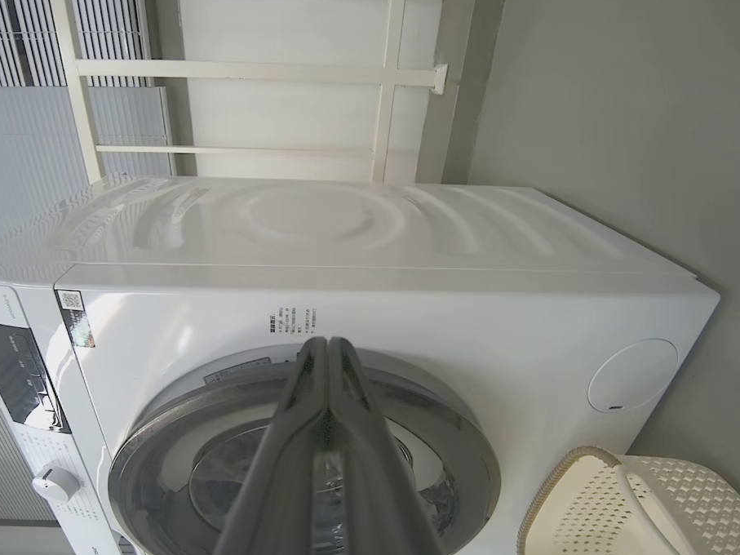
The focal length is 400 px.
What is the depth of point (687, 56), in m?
0.447
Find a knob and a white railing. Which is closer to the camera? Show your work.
Knob: pixel (53, 482), depth ≈ 41.0 cm
White railing: pixel (387, 77), depth ≈ 97.1 cm
Compare the depths: 41.0 < 97.1
Answer: knob
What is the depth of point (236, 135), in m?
1.062
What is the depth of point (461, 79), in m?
0.927
